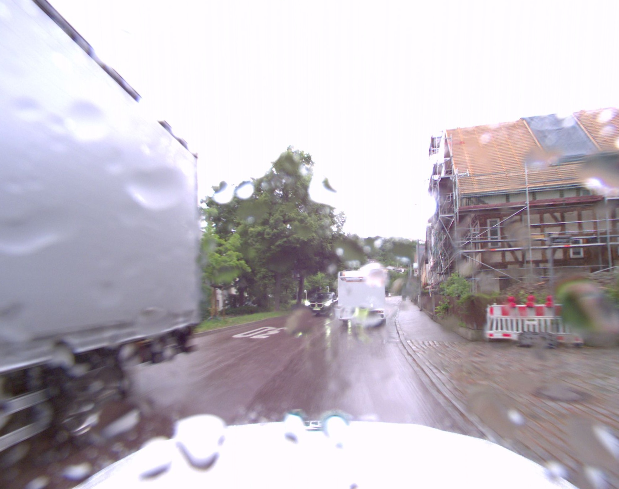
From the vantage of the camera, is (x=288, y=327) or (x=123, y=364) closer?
(x=123, y=364)

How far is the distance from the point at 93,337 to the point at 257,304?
103ft

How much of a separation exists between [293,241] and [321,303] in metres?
4.63

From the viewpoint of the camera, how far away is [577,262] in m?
16.4

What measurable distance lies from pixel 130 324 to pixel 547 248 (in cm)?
1873

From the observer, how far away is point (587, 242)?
16.5 m

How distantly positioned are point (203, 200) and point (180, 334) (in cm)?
250

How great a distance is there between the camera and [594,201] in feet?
52.9

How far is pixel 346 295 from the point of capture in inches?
624

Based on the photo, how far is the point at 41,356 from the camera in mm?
2796

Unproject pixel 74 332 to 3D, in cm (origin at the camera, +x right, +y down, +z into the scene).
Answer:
(-216, 81, 312)

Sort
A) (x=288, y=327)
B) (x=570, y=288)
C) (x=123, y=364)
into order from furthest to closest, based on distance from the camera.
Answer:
(x=288, y=327)
(x=570, y=288)
(x=123, y=364)

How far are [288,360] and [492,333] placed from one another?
5762 mm

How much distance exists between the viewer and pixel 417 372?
6.37 meters

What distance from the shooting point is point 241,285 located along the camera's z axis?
36018 mm

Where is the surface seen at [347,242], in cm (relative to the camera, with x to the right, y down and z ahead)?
(358, -10, 3288)

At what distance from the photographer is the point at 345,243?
108 ft

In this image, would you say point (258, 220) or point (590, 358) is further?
point (258, 220)

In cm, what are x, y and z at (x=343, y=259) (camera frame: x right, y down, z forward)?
(320, 155, 3258)

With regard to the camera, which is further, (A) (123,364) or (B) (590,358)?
(B) (590,358)

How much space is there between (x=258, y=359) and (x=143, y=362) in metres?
3.89

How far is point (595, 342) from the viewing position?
799cm

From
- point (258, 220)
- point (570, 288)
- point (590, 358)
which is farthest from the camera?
point (258, 220)
